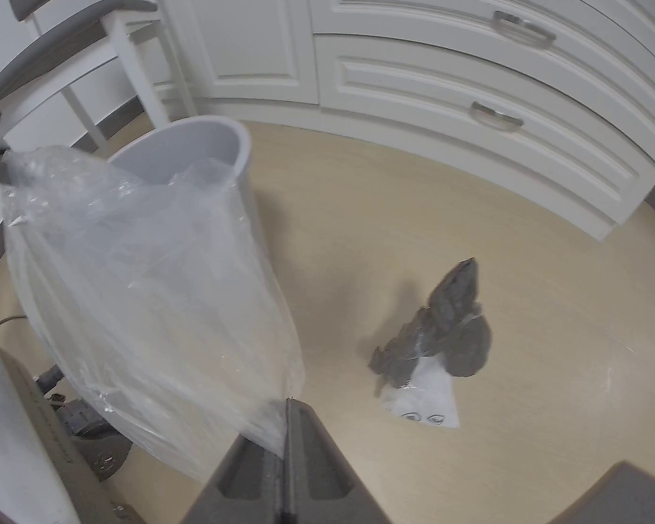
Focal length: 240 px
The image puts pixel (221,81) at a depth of 0.604 meters.
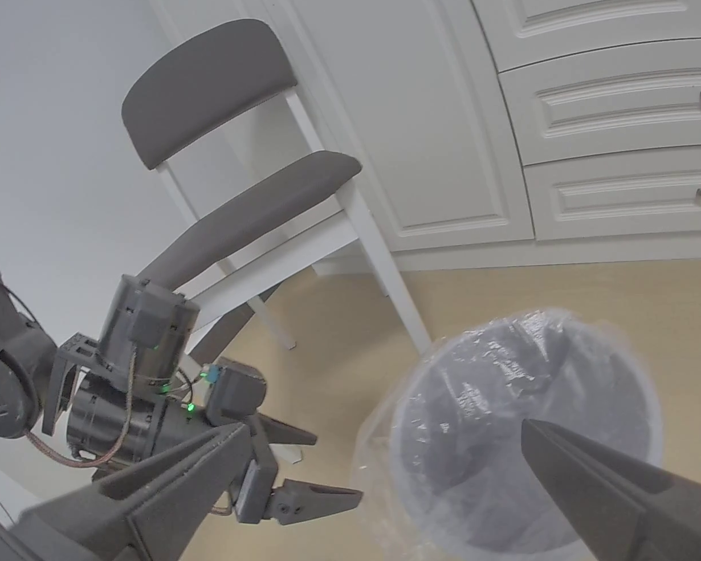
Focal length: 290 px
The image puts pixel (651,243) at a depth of 0.431 meters.
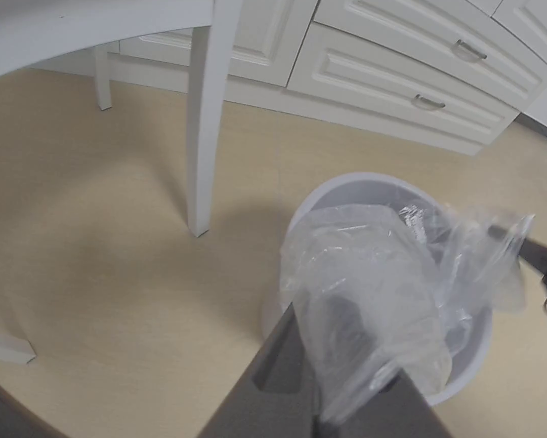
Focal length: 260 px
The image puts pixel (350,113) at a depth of 0.653 meters.
